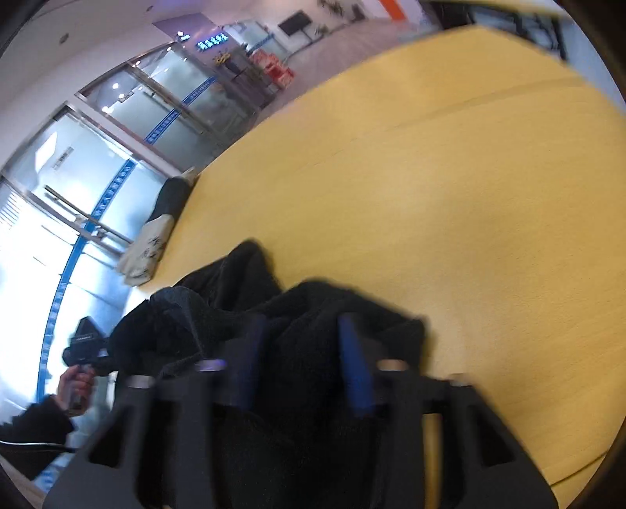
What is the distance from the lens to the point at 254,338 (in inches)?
3.53

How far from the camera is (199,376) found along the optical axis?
0.208ft

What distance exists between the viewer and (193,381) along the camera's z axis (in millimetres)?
61

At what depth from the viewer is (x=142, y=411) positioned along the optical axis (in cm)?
4.7

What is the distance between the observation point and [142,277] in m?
0.570

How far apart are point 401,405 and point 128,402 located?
8.1 centimetres

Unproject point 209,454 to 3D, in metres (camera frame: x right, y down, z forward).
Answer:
(-0.022, 0.043, 0.037)

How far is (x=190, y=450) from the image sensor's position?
0.120 feet

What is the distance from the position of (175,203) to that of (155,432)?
0.766 m

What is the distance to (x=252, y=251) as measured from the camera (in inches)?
9.84

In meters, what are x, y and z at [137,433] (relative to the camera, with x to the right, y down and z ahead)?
(-0.045, 0.046, 0.039)

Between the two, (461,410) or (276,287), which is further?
(276,287)

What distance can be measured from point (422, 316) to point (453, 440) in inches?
3.82

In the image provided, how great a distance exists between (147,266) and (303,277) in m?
0.567

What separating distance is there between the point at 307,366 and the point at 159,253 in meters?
0.661

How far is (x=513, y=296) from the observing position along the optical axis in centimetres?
10.2

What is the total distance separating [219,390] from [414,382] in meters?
0.059

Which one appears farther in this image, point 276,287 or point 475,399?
point 276,287

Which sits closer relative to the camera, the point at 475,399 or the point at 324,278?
the point at 475,399

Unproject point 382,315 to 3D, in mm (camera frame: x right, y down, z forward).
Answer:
(44, 33, 137)

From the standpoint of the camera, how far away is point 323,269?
0.674 ft
